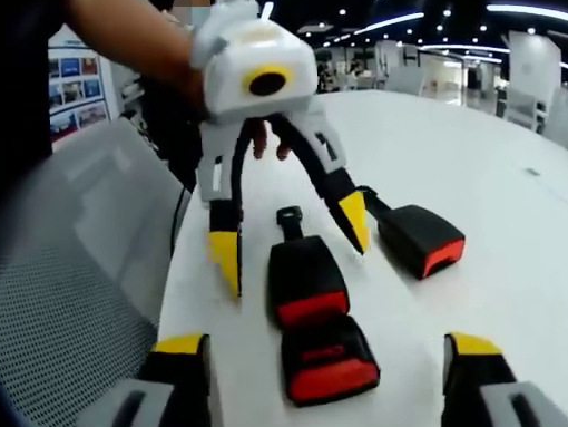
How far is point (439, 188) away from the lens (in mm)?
260

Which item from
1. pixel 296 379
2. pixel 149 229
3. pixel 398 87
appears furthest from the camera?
pixel 398 87

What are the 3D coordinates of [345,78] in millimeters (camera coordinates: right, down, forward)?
(1389, -3354, 4979)

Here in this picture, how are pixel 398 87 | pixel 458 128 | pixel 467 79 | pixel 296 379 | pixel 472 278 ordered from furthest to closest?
pixel 467 79 > pixel 398 87 > pixel 458 128 > pixel 472 278 > pixel 296 379

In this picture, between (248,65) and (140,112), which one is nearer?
(248,65)

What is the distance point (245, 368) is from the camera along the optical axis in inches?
5.11

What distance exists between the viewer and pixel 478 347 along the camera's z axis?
6.2 centimetres

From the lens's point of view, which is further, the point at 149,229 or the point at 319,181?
the point at 149,229

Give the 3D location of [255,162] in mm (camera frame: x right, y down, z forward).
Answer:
(-57, -100, 454)

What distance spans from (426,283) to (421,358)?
0.210ft

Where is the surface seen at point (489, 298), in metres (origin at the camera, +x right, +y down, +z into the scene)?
(0.156, 0.063, 0.121)

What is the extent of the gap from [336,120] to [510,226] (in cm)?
58.4

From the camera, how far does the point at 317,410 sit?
0.098 metres

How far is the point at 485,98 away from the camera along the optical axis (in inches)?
136.35

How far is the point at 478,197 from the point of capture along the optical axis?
22.9 cm

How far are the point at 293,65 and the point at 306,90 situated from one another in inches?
0.91

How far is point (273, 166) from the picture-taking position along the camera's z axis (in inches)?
16.39

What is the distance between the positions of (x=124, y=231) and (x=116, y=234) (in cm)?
1.5

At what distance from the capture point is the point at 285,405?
0.104 m

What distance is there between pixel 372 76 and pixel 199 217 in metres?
6.018

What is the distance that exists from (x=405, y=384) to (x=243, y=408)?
0.100 m

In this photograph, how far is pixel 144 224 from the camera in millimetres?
268

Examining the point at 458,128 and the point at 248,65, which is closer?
the point at 248,65
